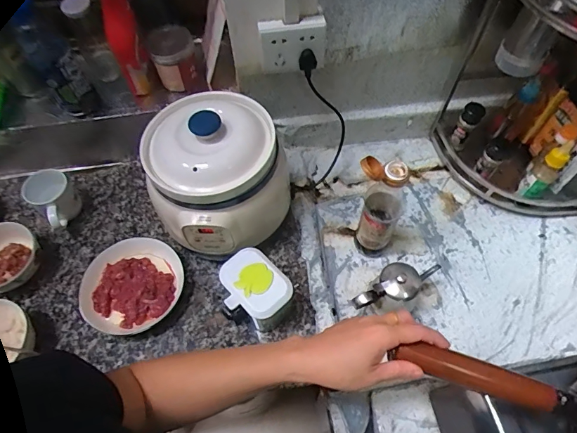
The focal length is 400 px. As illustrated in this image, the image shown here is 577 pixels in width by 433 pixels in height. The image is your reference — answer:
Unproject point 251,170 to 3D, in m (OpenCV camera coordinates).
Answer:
(-0.055, -0.068, 0.596)

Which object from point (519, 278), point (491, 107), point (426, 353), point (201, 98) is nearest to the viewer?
point (426, 353)

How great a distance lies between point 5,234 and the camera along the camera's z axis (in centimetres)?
71.5

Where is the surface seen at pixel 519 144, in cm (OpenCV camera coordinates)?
(48.1, -15.0, 84.2)

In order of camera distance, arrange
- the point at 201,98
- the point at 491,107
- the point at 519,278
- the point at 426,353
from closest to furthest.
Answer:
1. the point at 426,353
2. the point at 201,98
3. the point at 519,278
4. the point at 491,107

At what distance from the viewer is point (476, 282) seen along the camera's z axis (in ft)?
2.40

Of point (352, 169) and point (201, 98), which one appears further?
point (352, 169)

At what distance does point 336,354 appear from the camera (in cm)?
37.0

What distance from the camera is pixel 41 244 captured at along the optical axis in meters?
0.75

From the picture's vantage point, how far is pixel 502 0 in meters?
0.62

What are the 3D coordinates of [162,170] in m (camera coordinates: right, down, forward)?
(-0.193, -0.071, 0.621)

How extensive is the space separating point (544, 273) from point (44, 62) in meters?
0.95

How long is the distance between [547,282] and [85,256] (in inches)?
33.18

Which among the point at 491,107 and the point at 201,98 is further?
the point at 491,107

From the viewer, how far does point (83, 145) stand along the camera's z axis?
0.84 meters

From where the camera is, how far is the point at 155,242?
731 mm

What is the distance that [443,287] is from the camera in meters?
0.73

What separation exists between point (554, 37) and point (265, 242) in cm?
56.6

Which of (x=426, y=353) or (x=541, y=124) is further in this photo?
(x=541, y=124)

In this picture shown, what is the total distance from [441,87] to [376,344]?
2.026 ft

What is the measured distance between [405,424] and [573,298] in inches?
15.10

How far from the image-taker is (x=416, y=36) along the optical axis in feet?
2.31

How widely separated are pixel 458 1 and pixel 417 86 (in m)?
0.17
